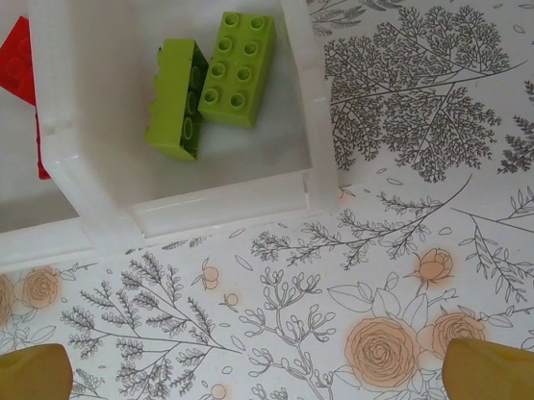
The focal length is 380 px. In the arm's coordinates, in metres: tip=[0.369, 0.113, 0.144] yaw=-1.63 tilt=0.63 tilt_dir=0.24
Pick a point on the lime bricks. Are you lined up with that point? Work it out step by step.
Lime bricks: at (214, 79)
Going straight down, the gripper lands at: (301, 313)
Offset right in the picture: about -0.044 m
Offset up in the picture: about 0.136 m
Picture right, in the arm's axes = (cos(yaw), sin(yaw)) = (cos(-1.63), sin(-1.63)) = (-0.059, -0.998)
Picture up, in the arm's axes = (-sin(yaw), cos(yaw)) = (0.998, -0.059)
Move = offset right * picture right + offset up * picture up = -0.044 * (-0.059, -0.998) + 0.136 * (0.998, -0.059) = (0.138, 0.036) m
New position = tip + move = (0.369, 0.113) + (0.138, 0.036) = (0.507, 0.149) m
Length of the move = sqrt(0.138^2 + 0.036^2) = 0.143 m
Lined up (within 0.02 m)? 0.143 >= 0.02, so no
